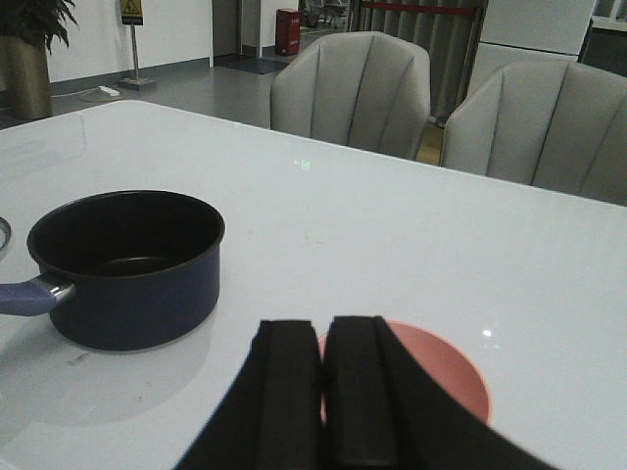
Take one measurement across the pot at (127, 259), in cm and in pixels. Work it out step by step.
Physical span: about 15.4 cm
Opposite edges: (37, 262), (219, 277)
Apparent span = sqrt((219 - 37)^2 + (277 - 262)^2) = 183 px
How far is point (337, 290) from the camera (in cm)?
54.4
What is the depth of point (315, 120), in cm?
149.4
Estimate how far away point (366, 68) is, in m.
1.442
